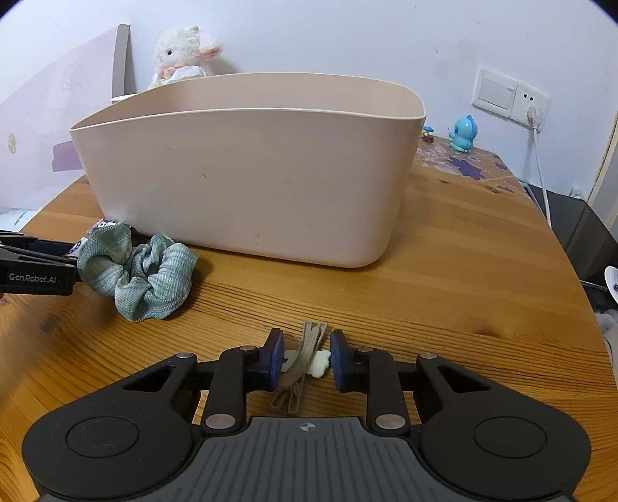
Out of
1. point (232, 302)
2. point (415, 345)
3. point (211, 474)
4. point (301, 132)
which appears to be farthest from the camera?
point (232, 302)

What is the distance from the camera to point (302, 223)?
0.182 metres

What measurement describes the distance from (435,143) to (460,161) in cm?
8.0

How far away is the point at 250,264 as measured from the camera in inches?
8.72

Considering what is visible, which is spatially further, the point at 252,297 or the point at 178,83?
the point at 178,83

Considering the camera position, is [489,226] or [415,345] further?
[489,226]

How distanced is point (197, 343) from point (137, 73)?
74.5 centimetres

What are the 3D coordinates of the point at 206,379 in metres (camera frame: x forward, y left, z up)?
(0.087, 0.033, -0.035)

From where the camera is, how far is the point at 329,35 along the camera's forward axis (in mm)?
412

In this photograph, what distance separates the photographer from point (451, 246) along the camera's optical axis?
0.802 ft

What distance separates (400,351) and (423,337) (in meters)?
0.020

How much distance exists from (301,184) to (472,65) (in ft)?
1.687

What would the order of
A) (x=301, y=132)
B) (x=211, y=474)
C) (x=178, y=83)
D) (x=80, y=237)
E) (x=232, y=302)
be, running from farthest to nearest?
(x=178, y=83), (x=80, y=237), (x=232, y=302), (x=301, y=132), (x=211, y=474)

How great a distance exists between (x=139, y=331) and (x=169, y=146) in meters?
0.124

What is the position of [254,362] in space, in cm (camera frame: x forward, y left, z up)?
(9.5, 1.8, -3.1)

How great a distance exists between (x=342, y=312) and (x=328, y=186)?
8.3 centimetres

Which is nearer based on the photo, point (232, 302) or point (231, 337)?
point (231, 337)

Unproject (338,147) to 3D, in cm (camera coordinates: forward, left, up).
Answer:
(13.9, -1.7, 6.4)

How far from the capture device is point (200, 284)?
0.206 metres

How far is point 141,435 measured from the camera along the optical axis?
1.85 inches

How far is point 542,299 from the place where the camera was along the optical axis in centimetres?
19.9

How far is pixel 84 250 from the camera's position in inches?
5.88

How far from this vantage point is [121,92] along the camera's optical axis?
505mm
